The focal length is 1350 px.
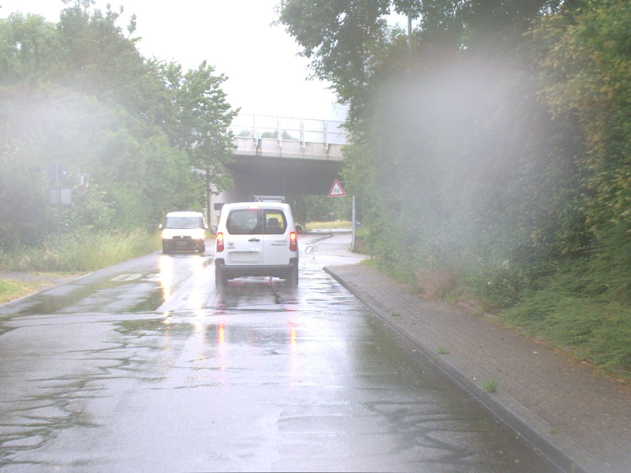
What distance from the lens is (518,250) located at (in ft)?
59.0

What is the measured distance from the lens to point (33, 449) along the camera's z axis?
9028 millimetres

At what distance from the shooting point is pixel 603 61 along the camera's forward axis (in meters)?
12.8

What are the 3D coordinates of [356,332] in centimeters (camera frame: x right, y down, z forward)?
(176, 415, 5856)

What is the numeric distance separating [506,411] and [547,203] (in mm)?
7149

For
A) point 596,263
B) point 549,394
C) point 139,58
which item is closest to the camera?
point 549,394

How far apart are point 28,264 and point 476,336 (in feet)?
75.4

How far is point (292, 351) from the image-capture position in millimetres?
28102

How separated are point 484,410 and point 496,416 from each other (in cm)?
42

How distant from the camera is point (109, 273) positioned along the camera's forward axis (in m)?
37.4

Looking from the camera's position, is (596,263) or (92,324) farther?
(92,324)

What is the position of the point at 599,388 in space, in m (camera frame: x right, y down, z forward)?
(2.23, 1.19, 10.67)

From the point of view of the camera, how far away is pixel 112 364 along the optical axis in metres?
14.1

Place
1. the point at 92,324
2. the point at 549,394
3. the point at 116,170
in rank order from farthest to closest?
the point at 116,170 → the point at 92,324 → the point at 549,394

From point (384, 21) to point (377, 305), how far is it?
4934 millimetres

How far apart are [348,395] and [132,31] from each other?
68893mm

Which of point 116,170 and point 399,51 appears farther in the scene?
point 116,170

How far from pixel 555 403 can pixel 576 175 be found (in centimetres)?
599

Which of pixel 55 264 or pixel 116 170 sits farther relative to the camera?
pixel 116 170

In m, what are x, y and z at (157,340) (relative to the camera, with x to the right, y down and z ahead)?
(-1.96, 1.28, 16.68)

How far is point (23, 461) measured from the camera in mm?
8539

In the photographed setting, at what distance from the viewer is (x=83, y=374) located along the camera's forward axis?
43.1ft

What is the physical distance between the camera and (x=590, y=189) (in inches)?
604
